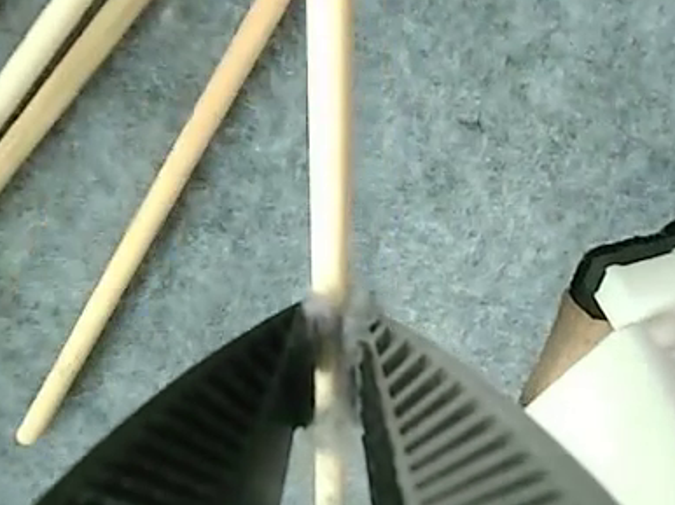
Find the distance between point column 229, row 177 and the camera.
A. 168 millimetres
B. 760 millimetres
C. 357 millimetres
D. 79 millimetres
A
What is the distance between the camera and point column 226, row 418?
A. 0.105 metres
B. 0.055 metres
A
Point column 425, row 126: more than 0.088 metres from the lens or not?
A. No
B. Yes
B
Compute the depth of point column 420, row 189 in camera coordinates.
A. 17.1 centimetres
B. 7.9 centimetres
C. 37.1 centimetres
A
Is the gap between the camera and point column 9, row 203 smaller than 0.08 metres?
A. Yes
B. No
B
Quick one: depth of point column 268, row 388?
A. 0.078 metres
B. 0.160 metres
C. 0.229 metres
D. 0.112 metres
D
